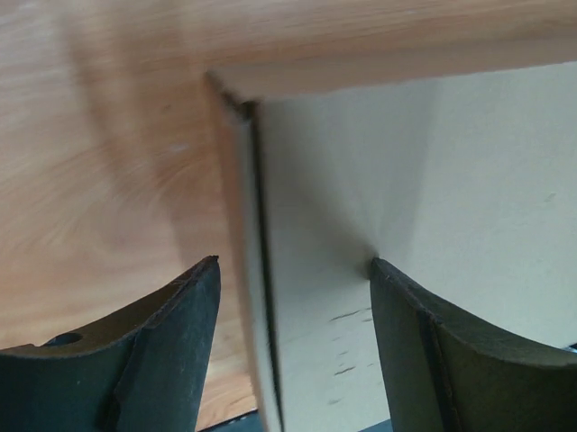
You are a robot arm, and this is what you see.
Which is the far one, the surface at x=209, y=387 or the surface at x=117, y=322?
=> the surface at x=209, y=387
Is the surface at x=285, y=292 farther from the camera than the surface at x=307, y=129? True or false?
=> true
Please tell me the depth of the surface at x=162, y=293 as seen from the camera.
=> ~4.1 in
Depth to the surface at x=66, y=341, please.
=> ~2.8 in
Where along the depth axis is the surface at x=163, y=394, counting from the camera?
=> ~3.4 in
Calculate the distance from the surface at x=307, y=129 to the surface at x=163, y=394.
=> ~3.0 in
